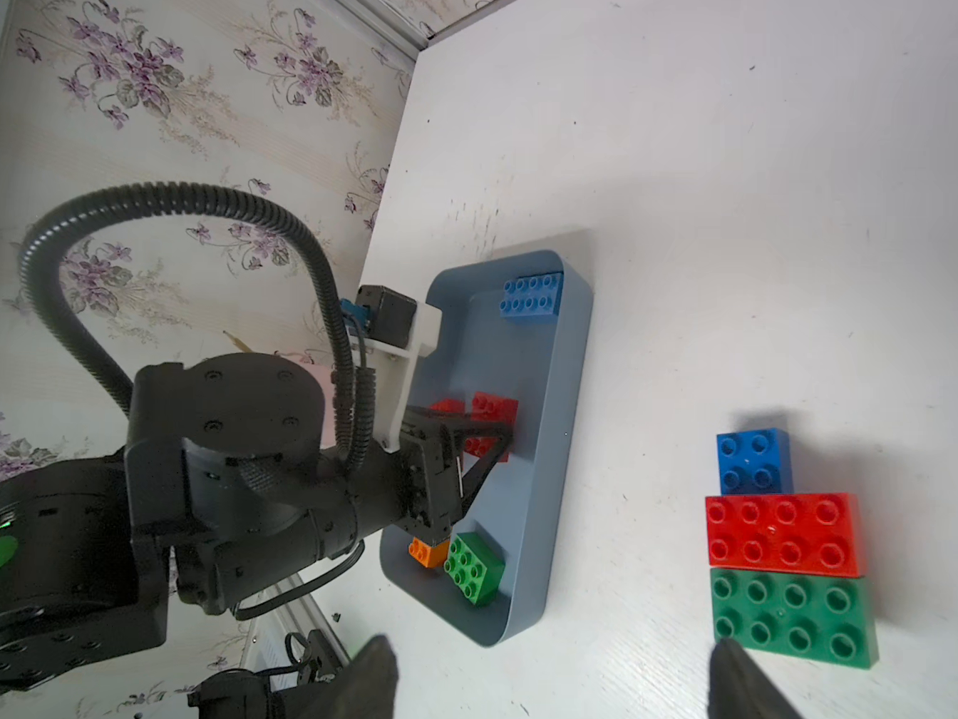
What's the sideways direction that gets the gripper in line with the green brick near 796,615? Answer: right
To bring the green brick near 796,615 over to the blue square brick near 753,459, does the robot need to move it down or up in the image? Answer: up
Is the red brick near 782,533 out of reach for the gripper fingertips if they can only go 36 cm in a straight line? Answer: no
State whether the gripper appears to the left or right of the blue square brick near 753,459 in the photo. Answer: left
